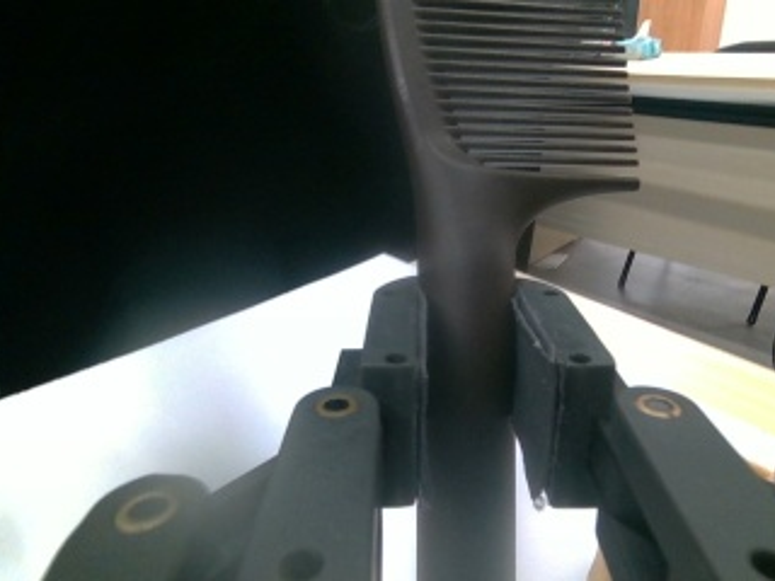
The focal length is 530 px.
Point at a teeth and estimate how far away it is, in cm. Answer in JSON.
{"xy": [524, 54], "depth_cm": 8.3}
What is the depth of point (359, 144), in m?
1.52
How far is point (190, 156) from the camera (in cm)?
102.3
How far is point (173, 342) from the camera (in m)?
0.47
